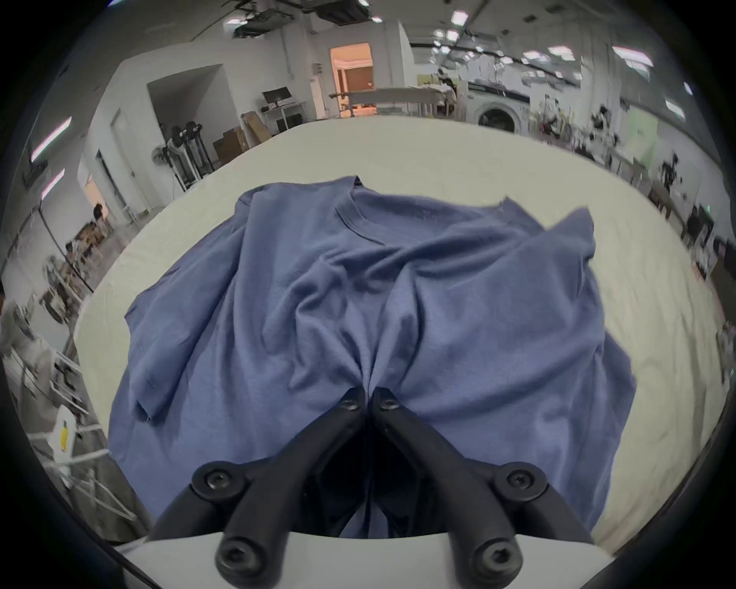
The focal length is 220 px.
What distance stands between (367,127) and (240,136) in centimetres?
500.7

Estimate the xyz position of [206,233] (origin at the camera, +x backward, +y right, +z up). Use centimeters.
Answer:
(-20.7, -19.5, 7.4)

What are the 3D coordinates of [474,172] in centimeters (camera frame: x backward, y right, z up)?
(-26.2, 15.6, 17.9)

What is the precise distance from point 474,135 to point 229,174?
0.639 metres

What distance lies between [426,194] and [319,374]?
0.209 m

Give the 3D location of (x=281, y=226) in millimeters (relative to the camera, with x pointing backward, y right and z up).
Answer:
(-224, -98, 77)

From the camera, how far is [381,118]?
660mm

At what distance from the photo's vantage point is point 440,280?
187 mm

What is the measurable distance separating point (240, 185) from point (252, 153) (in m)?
0.312

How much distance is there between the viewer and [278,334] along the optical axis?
0.572 ft

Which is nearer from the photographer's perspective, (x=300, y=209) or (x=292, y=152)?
(x=300, y=209)

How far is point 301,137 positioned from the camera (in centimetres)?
52.1

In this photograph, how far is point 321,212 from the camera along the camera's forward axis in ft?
0.763

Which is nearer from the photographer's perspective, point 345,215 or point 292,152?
point 345,215

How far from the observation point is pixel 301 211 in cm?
23.6

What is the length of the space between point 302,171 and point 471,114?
1.932 m

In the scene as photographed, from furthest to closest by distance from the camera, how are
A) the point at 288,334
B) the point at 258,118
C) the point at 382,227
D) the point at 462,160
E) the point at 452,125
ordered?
the point at 258,118 > the point at 452,125 > the point at 462,160 > the point at 382,227 > the point at 288,334

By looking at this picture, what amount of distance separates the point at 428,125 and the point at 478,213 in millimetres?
537

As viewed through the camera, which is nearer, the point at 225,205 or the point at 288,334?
the point at 288,334

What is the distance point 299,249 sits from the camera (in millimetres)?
211

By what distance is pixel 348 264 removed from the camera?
0.195 m

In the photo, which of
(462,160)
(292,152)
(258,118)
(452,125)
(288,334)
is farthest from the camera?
(258,118)

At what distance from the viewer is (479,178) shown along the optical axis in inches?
9.83
